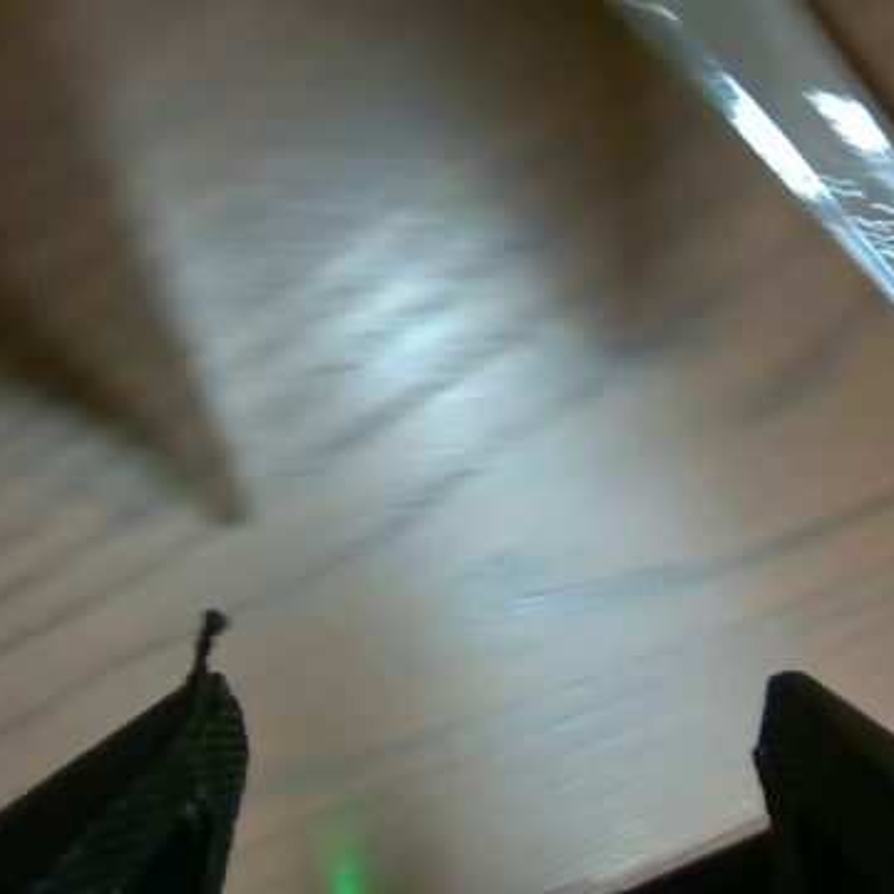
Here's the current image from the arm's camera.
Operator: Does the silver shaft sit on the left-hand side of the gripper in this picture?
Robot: No.
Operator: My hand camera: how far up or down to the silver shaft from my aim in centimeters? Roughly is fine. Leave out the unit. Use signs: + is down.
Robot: -7
